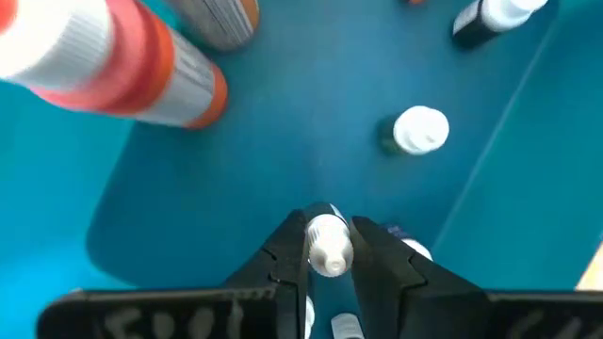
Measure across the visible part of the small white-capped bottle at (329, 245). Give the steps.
Real span ≈ 2.0 cm
Opposite edges: (327, 214), (332, 277)
Span in pixels = √((332 − 327)² + (277 − 214)²) = 63 px
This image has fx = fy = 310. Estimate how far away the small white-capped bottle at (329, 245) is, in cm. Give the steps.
Depth = focal length × real span ÷ span in pixels = 310 × 2.0 ÷ 63 = 9.8 cm
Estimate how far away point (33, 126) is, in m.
0.151
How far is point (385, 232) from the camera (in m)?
0.088
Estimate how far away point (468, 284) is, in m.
0.060
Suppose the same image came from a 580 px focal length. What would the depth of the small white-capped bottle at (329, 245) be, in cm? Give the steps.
Depth = focal length × real span ÷ span in pixels = 580 × 2.0 ÷ 63 = 18.4 cm
